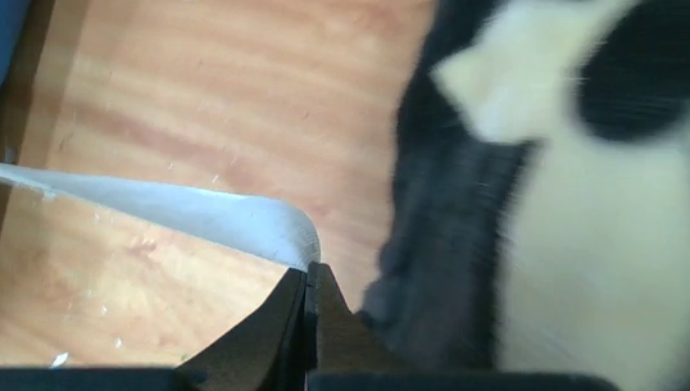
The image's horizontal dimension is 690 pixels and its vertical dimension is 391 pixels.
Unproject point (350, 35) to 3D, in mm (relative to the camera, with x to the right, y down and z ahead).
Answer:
(3, -81, 281)

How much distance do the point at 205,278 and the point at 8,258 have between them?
0.140m

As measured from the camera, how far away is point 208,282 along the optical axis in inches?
11.86

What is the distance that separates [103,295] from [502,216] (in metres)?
0.266

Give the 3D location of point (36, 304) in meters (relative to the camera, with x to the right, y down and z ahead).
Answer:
(-0.190, 0.067, 0.332)

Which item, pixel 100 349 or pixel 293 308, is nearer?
pixel 293 308

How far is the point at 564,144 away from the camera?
117 millimetres

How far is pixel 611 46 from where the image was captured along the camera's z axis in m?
0.110

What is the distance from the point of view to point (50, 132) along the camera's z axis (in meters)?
0.331

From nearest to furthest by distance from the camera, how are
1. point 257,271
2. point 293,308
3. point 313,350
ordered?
1. point 313,350
2. point 293,308
3. point 257,271

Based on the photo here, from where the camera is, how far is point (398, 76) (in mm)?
274

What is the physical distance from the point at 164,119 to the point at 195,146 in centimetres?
2.5

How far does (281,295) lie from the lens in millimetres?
116

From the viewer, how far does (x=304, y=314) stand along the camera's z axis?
0.108 meters

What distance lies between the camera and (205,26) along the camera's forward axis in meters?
0.304

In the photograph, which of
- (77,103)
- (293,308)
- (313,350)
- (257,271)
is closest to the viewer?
(313,350)

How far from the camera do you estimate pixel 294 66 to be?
0.289 meters

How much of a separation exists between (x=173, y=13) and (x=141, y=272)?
0.148m

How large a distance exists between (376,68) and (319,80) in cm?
3.0

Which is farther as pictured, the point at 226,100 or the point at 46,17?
the point at 46,17

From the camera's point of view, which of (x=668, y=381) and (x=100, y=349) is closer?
(x=668, y=381)

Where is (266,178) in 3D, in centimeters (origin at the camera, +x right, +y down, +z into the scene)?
(-4.2, -0.9, 29.3)

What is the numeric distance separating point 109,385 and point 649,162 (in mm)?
97
